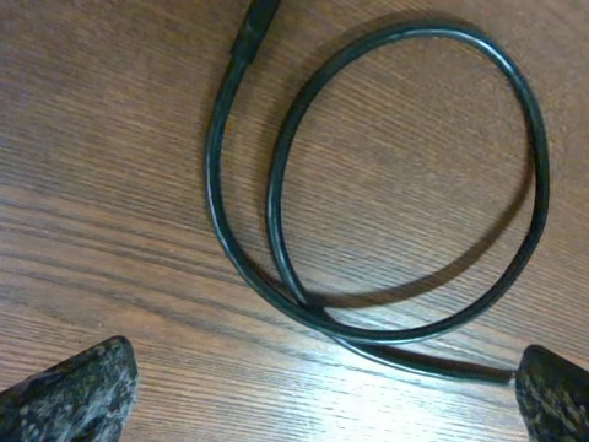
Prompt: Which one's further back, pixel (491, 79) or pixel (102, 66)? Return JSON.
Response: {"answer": "pixel (491, 79)"}

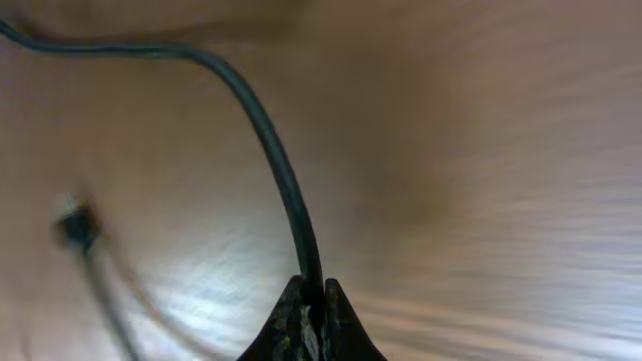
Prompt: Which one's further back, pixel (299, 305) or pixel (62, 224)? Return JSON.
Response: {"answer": "pixel (62, 224)"}

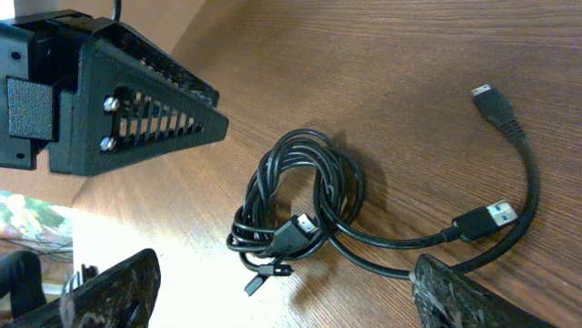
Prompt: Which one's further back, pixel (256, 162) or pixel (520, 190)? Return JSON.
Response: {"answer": "pixel (256, 162)"}

